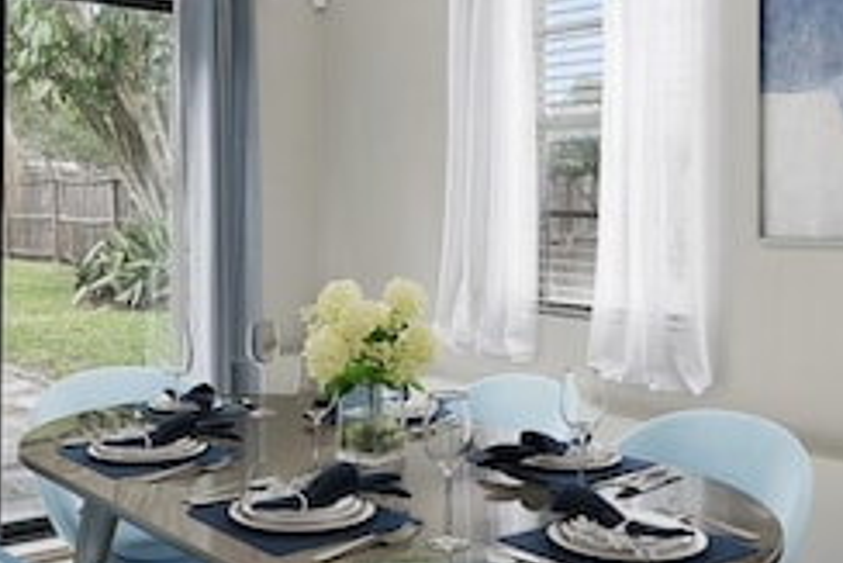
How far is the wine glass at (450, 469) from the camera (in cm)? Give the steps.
Edge pixels: (446, 395), (445, 551)
Physical span ≈ 34.2 cm
Span in the image = √((446 − 445)² + (551 − 395)²) = 156 px
Focal length ≈ 1080 px
Distance from the camera = focal length × physical span / span in the image = 1080 × 34.2 / 156 = 236.8 cm
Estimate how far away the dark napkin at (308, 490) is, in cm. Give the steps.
Edge pixels: (252, 509), (358, 468)
Physical span ≈ 21.4 cm
Span in the image = √((358 − 252)² + (509 − 468)²) = 114 px
Distance from the camera = focal length × physical span / span in the image = 1080 × 21.4 / 114 = 202.7 cm
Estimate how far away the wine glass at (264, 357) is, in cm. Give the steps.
Edge pixels: (262, 317), (267, 395)
Physical span ≈ 20.1 cm
Span in the image = √((267 − 262)² + (395 − 317)²) = 78 px
Distance from the camera = focal length × physical span / span in the image = 1080 × 20.1 / 78 = 278.3 cm
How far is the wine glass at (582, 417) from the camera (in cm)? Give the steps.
Edge pixels: (572, 370), (589, 472)
Physical span ≈ 23.2 cm
Span in the image = √((589 − 572)² + (472 − 370)²) = 103 px
Distance from the camera = focal length × physical span / span in the image = 1080 × 23.2 / 103 = 243.3 cm
